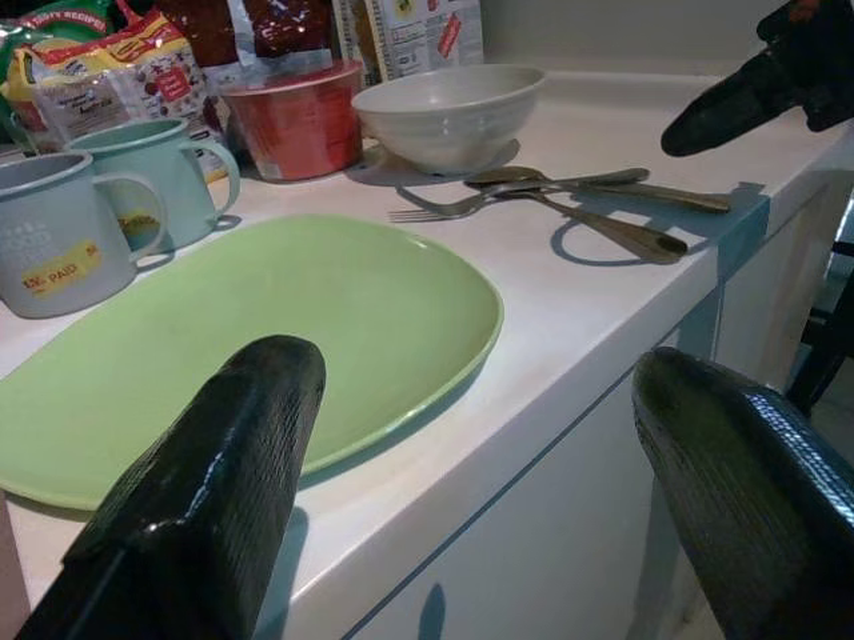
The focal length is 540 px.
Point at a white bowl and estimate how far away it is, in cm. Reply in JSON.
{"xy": [446, 119], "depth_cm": 38.0}
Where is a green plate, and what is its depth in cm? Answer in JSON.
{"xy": [402, 316], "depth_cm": 27.6}
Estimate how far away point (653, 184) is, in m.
0.381
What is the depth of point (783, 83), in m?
0.237
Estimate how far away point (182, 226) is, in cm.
38.5
